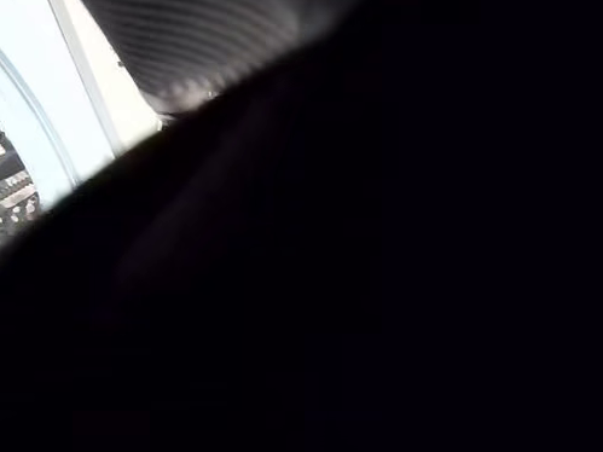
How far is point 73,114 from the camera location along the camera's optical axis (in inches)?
10.45

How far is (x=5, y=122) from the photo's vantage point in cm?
27.7

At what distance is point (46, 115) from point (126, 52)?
9.78 inches

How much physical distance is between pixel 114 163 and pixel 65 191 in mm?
238

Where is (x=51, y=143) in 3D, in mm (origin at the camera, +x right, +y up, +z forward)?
(-178, 58, 280)

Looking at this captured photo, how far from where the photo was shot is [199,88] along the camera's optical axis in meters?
0.065

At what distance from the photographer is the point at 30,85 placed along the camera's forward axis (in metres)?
0.259

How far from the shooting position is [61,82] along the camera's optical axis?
0.840 feet

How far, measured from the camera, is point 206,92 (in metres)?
0.065

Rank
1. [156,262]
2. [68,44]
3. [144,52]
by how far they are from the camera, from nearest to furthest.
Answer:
[156,262]
[144,52]
[68,44]

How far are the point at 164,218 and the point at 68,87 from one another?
0.867ft

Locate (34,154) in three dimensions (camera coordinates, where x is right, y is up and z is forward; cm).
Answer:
(-19.5, 5.2, 28.8)

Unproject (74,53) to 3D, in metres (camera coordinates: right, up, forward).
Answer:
(-0.139, 0.105, 0.246)

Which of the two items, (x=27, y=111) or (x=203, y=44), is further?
(x=27, y=111)

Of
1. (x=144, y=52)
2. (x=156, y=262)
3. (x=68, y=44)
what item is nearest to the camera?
(x=156, y=262)

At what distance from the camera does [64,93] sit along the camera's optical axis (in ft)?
0.852

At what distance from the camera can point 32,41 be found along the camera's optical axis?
0.802 feet

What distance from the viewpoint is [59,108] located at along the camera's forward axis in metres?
0.265

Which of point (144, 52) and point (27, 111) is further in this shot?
point (27, 111)

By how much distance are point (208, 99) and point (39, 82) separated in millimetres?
263

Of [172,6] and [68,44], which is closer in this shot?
[172,6]

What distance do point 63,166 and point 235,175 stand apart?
294mm
